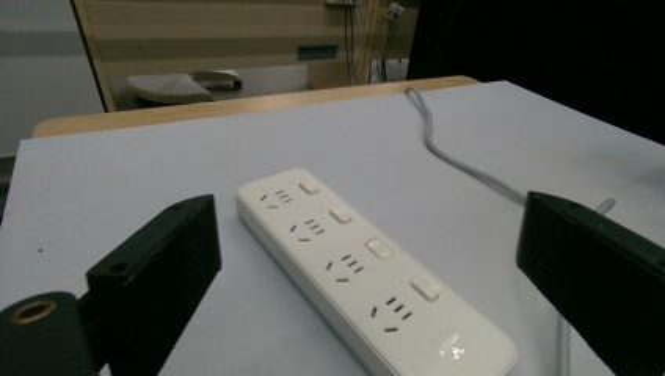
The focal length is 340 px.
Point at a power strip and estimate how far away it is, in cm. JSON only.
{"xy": [414, 332], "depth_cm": 19.1}
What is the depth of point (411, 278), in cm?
22.3
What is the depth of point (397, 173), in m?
0.378
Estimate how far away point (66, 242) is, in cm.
25.1
